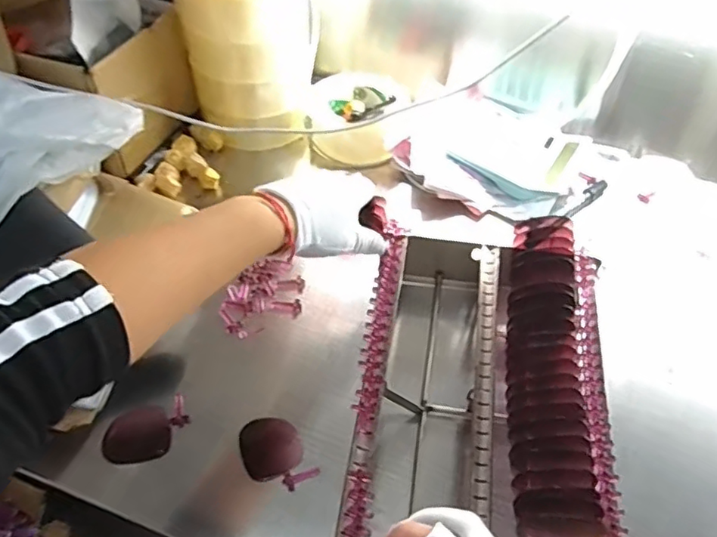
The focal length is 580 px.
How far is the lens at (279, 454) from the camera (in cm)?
47.2
